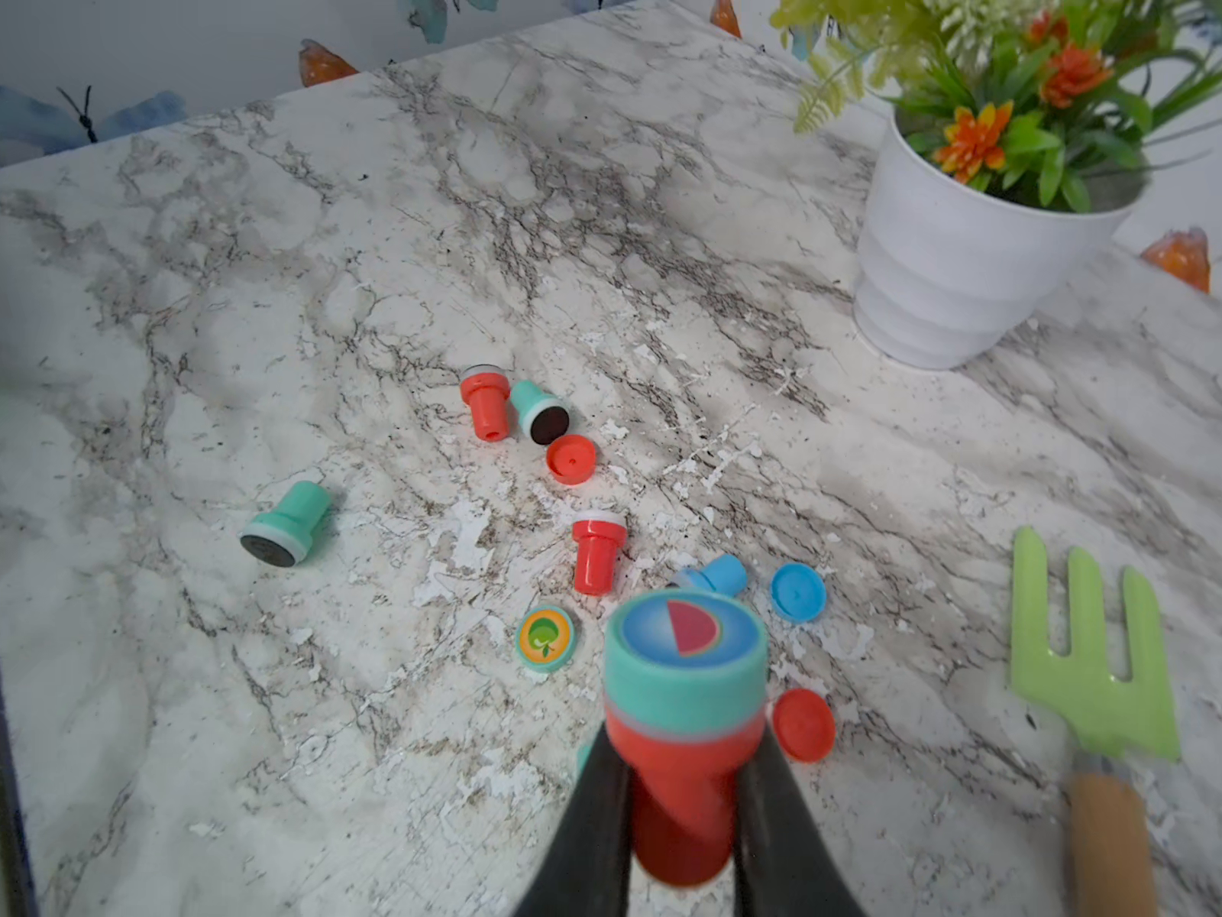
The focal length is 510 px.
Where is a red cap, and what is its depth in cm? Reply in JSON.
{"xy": [801, 711], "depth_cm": 21.9}
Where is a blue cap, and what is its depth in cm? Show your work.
Pixel: (796, 587)
Endpoints: (778, 612), (817, 573)
Size in the image = √((817 − 778)² + (612 − 573)²) = 55 px
Real size ≈ 2.7 cm
Depth = focal length × real size / size in the image = 510 × 2.7 / 55 = 25.0 cm
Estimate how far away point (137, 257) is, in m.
0.350
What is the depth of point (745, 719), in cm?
7.5
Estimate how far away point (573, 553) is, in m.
0.256
